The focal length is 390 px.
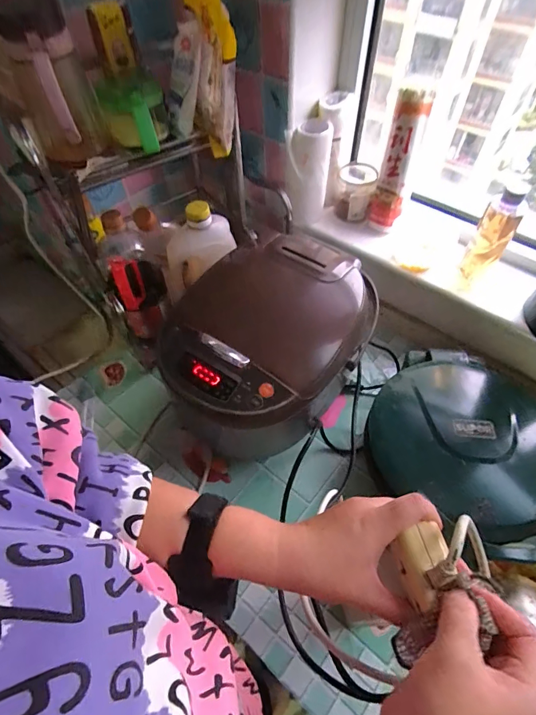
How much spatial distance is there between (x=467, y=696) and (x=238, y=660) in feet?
0.876

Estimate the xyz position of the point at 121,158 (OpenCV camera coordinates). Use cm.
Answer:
(-21.6, -29.4, 57.7)

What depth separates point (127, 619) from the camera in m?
0.191

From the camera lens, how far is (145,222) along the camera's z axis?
648 mm

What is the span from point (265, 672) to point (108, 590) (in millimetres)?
443

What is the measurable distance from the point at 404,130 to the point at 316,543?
683 millimetres

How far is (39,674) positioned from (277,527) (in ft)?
0.643

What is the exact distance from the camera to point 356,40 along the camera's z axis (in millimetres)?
711

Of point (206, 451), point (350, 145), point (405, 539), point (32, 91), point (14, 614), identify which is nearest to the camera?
point (14, 614)

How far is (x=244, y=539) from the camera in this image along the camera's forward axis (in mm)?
310

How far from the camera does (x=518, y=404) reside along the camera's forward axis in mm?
660

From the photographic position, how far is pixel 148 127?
0.569 meters

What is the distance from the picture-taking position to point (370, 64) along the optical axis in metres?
0.725

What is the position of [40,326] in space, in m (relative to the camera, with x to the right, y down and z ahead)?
(-0.559, -0.077, 0.958)

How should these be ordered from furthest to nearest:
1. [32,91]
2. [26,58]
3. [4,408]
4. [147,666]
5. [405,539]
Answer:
1. [32,91]
2. [26,58]
3. [405,539]
4. [4,408]
5. [147,666]

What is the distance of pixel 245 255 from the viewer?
2.081 feet

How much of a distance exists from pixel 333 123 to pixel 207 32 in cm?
28.5

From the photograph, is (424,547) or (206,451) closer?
(424,547)

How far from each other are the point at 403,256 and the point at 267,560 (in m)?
0.713

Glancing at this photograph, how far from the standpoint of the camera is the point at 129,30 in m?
0.582

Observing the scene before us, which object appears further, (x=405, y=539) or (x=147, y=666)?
(x=405, y=539)

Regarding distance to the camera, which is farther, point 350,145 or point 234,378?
point 350,145

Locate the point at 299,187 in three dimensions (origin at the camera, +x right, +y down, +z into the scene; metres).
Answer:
(0.064, -0.348, 0.796)
